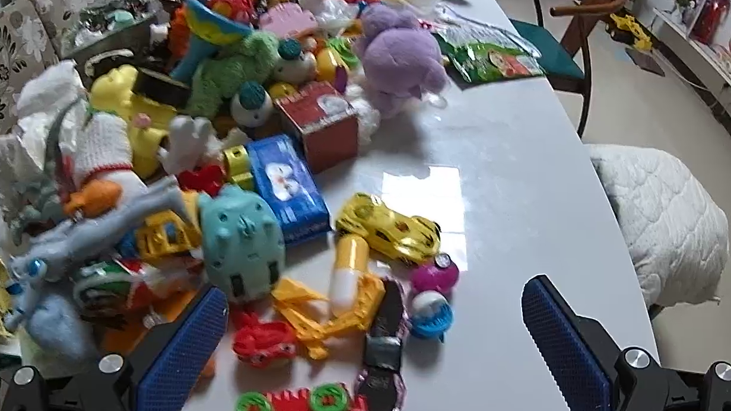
Relative to the purple plush, does the teal toy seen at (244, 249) belong to the foreground or the background of the shot? the foreground
To focus on the purple plush instead of the teal toy, should a photographer set the lens nearer or farther? farther
Which thirds line would the teal toy have to cross the centre of the frame to reach: left or right? right
If a caption for this image read 'the teal toy is on the right, the purple plush is on the left', would the caption contain an error? yes
